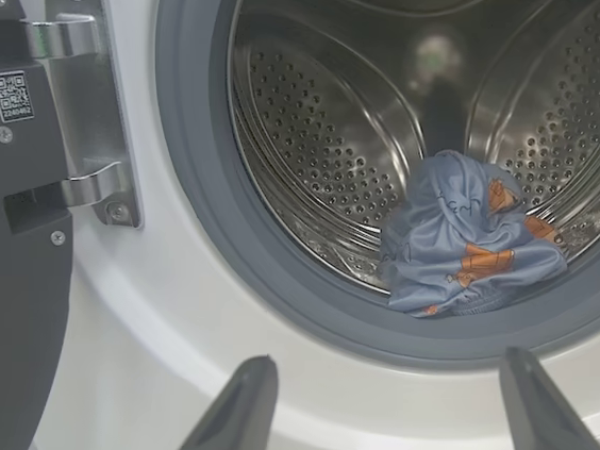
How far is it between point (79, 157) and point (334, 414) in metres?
0.24

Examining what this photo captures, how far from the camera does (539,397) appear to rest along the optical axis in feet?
0.26

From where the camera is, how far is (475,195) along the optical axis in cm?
38.5

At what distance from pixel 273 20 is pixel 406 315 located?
1.331 feet

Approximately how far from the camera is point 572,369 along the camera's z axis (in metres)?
0.34

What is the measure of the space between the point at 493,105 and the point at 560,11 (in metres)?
0.12

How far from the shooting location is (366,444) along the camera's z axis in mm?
381

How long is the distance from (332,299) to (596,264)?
0.19 m

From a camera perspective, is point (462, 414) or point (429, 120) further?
point (429, 120)

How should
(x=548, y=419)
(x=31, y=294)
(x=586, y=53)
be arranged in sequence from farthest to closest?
1. (x=586, y=53)
2. (x=31, y=294)
3. (x=548, y=419)

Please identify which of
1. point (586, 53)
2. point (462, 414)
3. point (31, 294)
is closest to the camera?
point (31, 294)

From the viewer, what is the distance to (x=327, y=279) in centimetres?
39.9

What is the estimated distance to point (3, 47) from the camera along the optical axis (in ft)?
0.89

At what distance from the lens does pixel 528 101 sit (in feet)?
1.98

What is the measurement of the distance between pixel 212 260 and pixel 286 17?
384 mm

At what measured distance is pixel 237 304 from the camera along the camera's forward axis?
0.37 m

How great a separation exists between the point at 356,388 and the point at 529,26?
0.45 meters

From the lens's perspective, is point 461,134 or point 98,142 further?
point 461,134

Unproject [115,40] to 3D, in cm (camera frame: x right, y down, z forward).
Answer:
(-9.4, -9.6, 31.6)

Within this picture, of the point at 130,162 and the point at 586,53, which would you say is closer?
the point at 130,162

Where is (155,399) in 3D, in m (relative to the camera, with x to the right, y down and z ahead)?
(-0.103, 0.127, 0.388)

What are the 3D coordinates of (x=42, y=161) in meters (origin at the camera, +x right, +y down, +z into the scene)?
(-0.123, -0.030, 0.290)

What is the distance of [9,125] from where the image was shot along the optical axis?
273 millimetres
